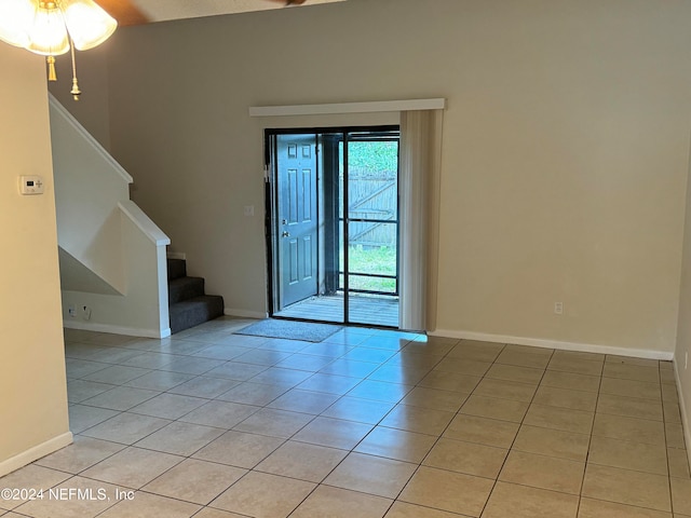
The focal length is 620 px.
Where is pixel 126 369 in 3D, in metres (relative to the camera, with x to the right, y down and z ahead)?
(-1.71, 0.87, 4.89)

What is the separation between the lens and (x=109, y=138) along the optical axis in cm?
700

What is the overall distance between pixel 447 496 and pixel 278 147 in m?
4.24

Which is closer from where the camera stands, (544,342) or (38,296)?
(38,296)

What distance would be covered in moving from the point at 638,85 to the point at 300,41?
302cm

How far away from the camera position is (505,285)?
18.1 ft

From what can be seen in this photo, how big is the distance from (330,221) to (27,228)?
3.45 metres

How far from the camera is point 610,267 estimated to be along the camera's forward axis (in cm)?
516

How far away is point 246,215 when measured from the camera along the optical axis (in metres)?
6.46

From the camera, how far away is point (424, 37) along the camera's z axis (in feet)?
18.0

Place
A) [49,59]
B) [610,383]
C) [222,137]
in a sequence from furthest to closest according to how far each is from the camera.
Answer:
[222,137], [610,383], [49,59]

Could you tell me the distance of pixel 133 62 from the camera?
266 inches

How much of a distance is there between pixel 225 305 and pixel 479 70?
139 inches

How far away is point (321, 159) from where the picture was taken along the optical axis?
631 cm

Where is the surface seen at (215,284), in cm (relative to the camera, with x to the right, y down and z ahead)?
(-140, 27, 673)

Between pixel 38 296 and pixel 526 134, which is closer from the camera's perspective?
pixel 38 296

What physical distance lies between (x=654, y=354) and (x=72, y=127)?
5.13 m

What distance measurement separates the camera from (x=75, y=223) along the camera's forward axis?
18.0 feet

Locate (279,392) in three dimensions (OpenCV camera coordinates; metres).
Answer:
(-0.47, 0.93, 4.38)

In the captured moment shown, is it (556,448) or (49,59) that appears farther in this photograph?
(556,448)

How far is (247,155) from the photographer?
638cm

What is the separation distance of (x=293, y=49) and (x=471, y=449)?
420cm

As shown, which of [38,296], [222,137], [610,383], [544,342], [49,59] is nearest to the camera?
[49,59]
